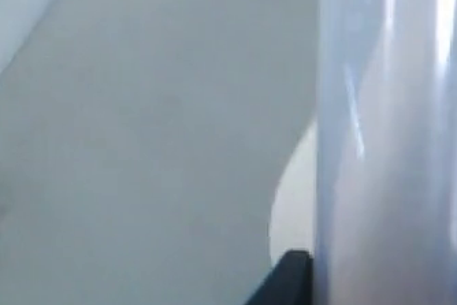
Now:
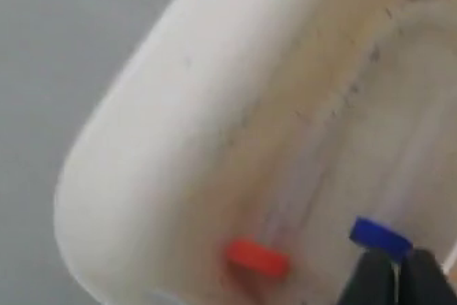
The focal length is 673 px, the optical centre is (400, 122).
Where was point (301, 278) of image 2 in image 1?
out of view
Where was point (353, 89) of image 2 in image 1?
out of view
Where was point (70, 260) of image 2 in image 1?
hidden
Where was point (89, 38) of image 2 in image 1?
[278, 64]
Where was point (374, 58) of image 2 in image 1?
out of view
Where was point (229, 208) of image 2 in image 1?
hidden
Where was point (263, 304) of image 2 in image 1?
out of view
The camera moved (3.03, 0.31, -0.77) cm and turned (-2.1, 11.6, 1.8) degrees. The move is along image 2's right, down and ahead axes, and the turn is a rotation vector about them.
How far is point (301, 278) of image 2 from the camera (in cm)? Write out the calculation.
In image 1: out of view, so can't triangulate
Estimated depth ≈ 38.6 cm
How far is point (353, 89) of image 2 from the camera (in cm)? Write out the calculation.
In image 1: out of view, so can't triangulate
Estimated depth ≈ 42.7 cm
